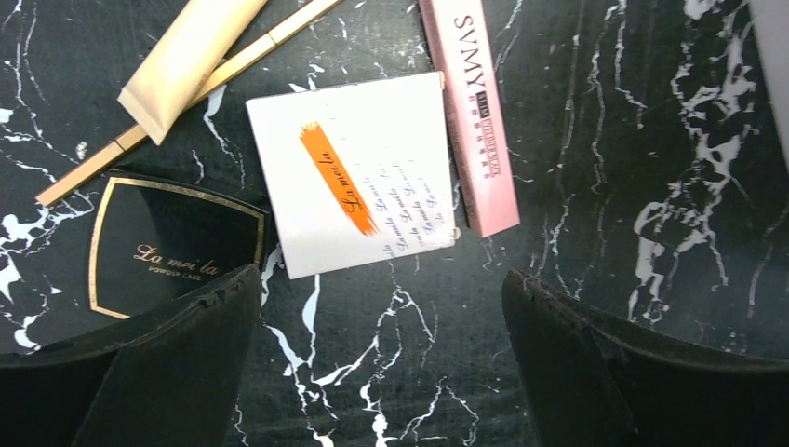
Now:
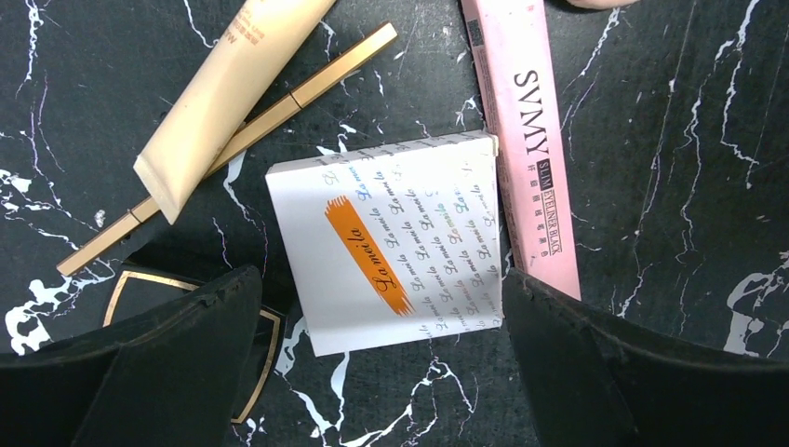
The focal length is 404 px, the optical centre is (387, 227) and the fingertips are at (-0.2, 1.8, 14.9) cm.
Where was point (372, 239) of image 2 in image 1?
[340, 162]
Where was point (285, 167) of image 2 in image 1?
[262, 97]
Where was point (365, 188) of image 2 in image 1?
[334, 114]
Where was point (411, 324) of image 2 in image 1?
[376, 244]
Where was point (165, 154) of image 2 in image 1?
[151, 83]
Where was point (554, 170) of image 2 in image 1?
[490, 101]
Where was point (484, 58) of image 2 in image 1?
[429, 6]
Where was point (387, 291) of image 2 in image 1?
[354, 213]
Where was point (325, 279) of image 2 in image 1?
[299, 201]
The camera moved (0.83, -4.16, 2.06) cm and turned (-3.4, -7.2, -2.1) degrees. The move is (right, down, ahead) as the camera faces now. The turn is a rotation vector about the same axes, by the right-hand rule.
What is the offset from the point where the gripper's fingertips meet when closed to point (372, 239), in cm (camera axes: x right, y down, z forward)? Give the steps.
Match in image 1: (340, 162)
Lens distortion: small
Without the rotation = (340, 162) rotated by (3.4, 7.2, 2.1) degrees = (394, 137)
Disparity in y = 137 - 239 = -102 px
Pixels from centre = 137 - 227 = -90 px
Depth = (focal length * move down - pixels from centre * move ahead) / disparity = (404 * (-4.16) - (-90) * 2.06) / (-102) = (-1680.64 - (-185.4)) / (-102) = -1495.24 / (-102) = 14.7 cm
Right of the camera = (x - centre x) * depth / focal length = (372 - 387) * 14.7 / 404 = -0.5 cm
Down from the camera = (y - centre y) * depth / focal length = (239 - 227) * 14.7 / 404 = 0.4 cm
Offset = (right, down, depth) - fingertips = (-0.5, 0.4, 14.7) - (-0.2, 1.8, 14.9) = (-0.3, -1.4, -0.2) cm
Between the fingers? maybe
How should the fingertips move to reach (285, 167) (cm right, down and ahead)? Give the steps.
Match in image 1: (262, 97)
Lens distortion: small
Without the rotation = (262, 97) rotated by (3.4, 7.2, 2.1) degrees = (319, 71)
Disparity in y = 71 - 167 = -96 px
Pixels from centre = 71 - 227 = -156 px
Depth = (focal length * move down - pixels from centre * move ahead) / disparity = (404 * (-4.16) - (-156) * 2.06) / (-96) = (-1680.64 - (-321.36)) / (-96) = -1359.28 / (-96) = 14.2 cm
Right of the camera = (x - centre x) * depth / focal length = (285 - 387) * 14.2 / 404 = -3.6 cm
Down from the camera = (y - centre y) * depth / focal length = (167 - 227) * 14.2 / 404 = -2.1 cm
Offset = (right, down, depth) - fingertips = (-3.6, -2.1, 14.2) - (-0.2, 1.8, 14.9) = (-3.4, -3.9, -0.7) cm
Between the fingers? no
